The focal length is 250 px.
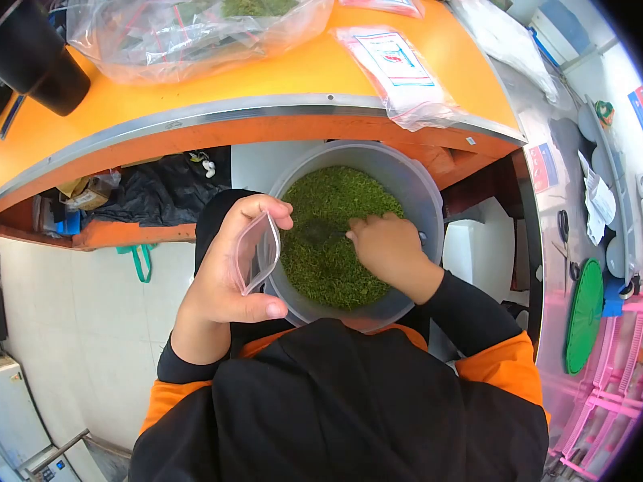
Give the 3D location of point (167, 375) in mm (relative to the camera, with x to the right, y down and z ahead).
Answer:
(-192, 172, 234)

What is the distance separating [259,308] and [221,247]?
0.055m

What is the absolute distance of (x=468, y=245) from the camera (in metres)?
0.589

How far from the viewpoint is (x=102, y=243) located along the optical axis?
0.800m

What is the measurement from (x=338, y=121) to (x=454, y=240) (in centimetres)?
47.5

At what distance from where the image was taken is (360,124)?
241mm

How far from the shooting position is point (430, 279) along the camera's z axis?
0.860 feet

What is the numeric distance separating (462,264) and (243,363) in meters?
0.568

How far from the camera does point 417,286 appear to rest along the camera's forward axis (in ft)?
0.867

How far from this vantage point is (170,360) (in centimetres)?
23.6

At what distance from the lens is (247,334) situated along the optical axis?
0.364 metres

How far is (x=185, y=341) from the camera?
20.5cm

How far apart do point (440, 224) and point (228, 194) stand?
2.499 feet

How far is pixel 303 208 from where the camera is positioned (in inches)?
16.80

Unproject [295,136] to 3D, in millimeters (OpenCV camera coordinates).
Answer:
(-26, -109, 241)

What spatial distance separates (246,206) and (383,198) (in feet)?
0.930

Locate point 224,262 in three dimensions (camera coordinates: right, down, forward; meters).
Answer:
(-0.069, 0.015, 0.166)

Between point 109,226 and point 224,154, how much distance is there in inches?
25.16
